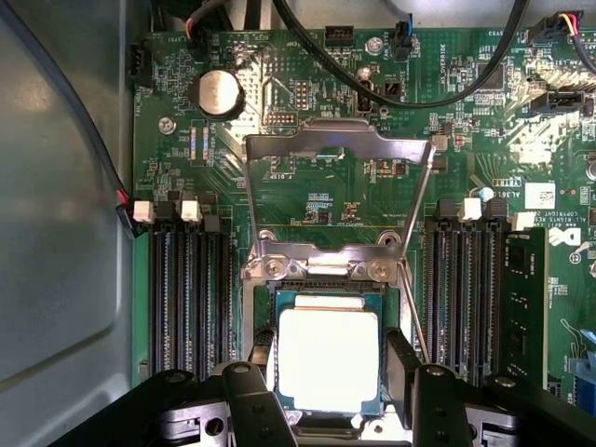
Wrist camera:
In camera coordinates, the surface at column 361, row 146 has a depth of 5 inches.
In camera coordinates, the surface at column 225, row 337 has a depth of 7 inches.
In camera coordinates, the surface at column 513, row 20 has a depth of 6 inches.
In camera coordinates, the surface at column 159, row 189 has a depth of 7 inches.
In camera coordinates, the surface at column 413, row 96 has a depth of 6 inches.
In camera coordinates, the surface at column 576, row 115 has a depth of 6 inches.
